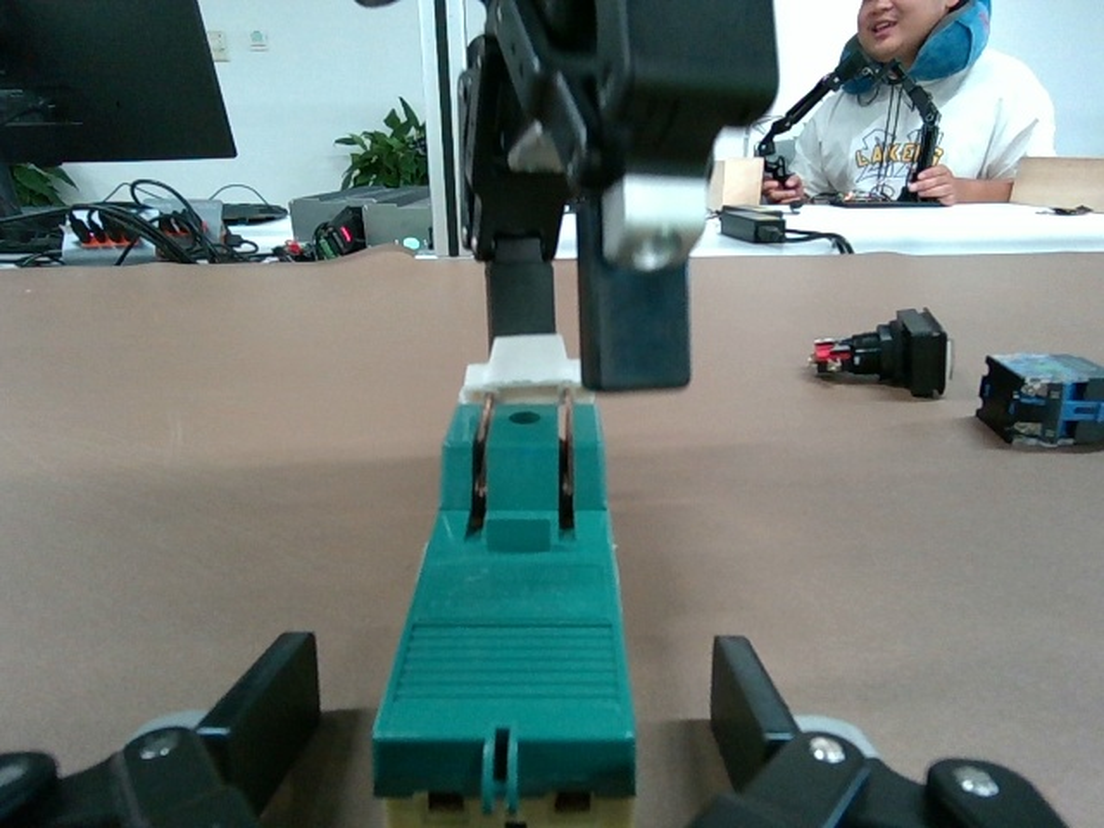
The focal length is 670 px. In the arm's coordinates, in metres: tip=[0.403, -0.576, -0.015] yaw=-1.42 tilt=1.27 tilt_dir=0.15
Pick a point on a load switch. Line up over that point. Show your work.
Load switch: at (509, 623)
Where the gripper would land: (515, 674)
Error right in the picture: about 0.001 m
Error up in the picture: about -0.023 m (measured in the arm's xy plane; from this camera angle, the point appears above the landing spot)
Picture right, in the arm's axes = (cos(yaw), sin(yaw)) = (cos(-1.42), sin(-1.42)) = (0.150, -0.989)
Picture up, in the arm's axes = (-sin(yaw), cos(yaw)) = (0.989, 0.150)
Move = error right * picture right + error up * picture up = 0.001 * (0.150, -0.989) + (-0.023) * (0.989, 0.150) = (-0.023, -0.004) m
Target = tip + move = (0.403, -0.576) + (-0.023, -0.004) = (0.380, -0.580) m
Length of the move = sqrt((-0.023)^2 + (-0.004)^2) = 0.023 m
Lined up already (within 0.02 m)? 0.023 >= 0.02, so no
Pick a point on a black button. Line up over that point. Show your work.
Black button: at (897, 351)
Where the gripper would land: (515, 674)
Error right in the picture: about 0.181 m
Error up in the picture: about 0.190 m
Picture right, in the arm's axes = (cos(yaw), sin(yaw)) = (cos(-1.42), sin(-1.42)) = (0.150, -0.989)
Picture up, in the arm's axes = (-sin(yaw), cos(yaw)) = (0.989, 0.150)
Move = error right * picture right + error up * picture up = 0.181 * (0.150, -0.989) + 0.190 * (0.989, 0.150) = (0.215, -0.151) m
Target = tip + move = (0.403, -0.576) + (0.215, -0.151) = (0.618, -0.727) m
Length of the move = sqrt(0.215^2 + (-0.151)^2) = 0.263 m
Lined up already (within 0.02 m)? 0.263 >= 0.02, so no
